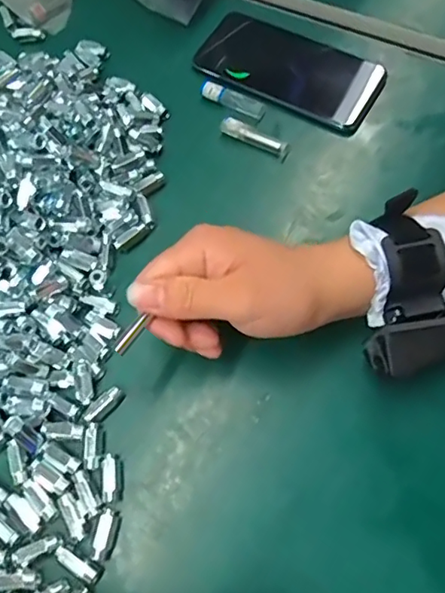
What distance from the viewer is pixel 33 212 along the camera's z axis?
38.2cm

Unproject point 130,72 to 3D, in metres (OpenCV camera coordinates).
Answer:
(-0.080, -0.195, 0.455)

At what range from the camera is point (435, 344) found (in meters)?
0.326

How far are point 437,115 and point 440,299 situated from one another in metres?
0.177

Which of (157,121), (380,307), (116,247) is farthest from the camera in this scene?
(157,121)

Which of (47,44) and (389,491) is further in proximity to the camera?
(47,44)

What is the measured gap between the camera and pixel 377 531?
31.9cm

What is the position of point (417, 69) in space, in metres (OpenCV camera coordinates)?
(0.163, -0.190, 0.439)

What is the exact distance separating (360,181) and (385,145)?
1.63 inches

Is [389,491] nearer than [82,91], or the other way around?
[389,491]

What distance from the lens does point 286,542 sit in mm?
325

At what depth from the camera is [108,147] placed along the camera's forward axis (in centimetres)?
41.7

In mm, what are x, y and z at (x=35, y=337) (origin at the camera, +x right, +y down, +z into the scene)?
(-124, 26, 359)

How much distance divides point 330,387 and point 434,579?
11.5cm

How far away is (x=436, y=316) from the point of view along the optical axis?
323 mm

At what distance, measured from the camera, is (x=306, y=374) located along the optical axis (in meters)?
0.352

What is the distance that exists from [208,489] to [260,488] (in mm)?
32

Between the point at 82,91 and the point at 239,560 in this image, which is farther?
the point at 82,91

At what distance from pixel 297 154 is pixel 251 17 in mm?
149

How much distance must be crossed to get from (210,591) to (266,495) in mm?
60

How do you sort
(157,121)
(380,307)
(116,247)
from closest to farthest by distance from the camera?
1. (380,307)
2. (116,247)
3. (157,121)

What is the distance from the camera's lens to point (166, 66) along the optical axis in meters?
0.459

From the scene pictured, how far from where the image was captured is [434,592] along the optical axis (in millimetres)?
308
